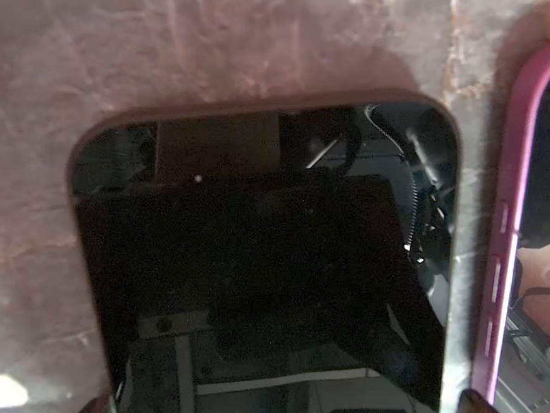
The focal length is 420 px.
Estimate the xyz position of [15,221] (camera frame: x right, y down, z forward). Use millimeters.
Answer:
(-50, 2, 83)

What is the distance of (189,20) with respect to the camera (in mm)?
74

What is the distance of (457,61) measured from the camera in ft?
0.27

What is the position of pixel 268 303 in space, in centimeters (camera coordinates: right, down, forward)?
(-0.1, 1.9, 9.2)

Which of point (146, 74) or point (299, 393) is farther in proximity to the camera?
point (299, 393)

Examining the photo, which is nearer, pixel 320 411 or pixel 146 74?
pixel 146 74

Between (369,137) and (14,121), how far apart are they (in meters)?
0.07

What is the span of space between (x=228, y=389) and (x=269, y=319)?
0.062 feet

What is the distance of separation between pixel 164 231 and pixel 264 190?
0.070 ft

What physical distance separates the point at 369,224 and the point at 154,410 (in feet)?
0.20

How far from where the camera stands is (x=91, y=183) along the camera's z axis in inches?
3.16

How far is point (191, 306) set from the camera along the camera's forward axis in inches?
3.57

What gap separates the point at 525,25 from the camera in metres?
0.08

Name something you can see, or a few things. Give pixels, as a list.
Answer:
- black glass-fronted phone (261, 297)

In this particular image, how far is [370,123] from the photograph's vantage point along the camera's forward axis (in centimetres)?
8.2

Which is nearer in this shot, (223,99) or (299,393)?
(223,99)

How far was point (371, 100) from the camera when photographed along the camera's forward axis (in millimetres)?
81

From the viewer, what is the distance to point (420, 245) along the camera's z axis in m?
0.09
